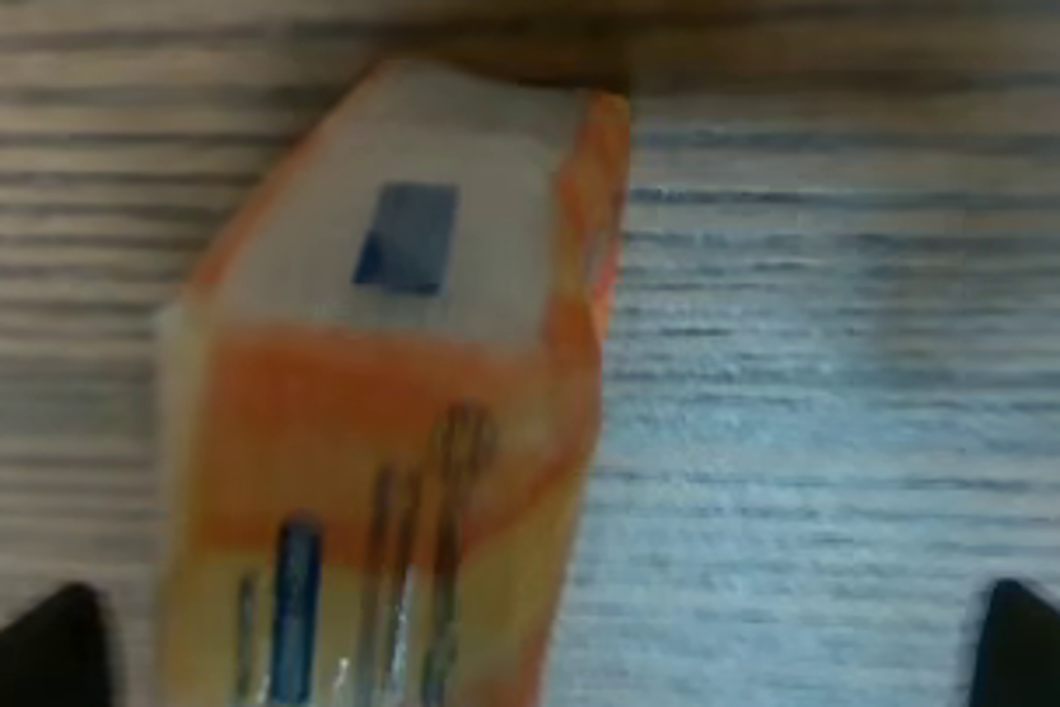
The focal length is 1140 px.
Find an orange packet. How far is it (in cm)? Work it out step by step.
Position in the image: (383, 327)
Edges: (165, 451), (579, 499)
Span in the image = sqrt((579 - 165)**2 + (499 - 451)**2) = 417 px
Real span ~ 2.4 cm
Depth = focal length * real span / span in the image = 1140 * 2.4 / 417 = 6.6 cm
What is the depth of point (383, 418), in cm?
6.2
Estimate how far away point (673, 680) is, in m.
0.14
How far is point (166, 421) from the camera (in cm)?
6.5
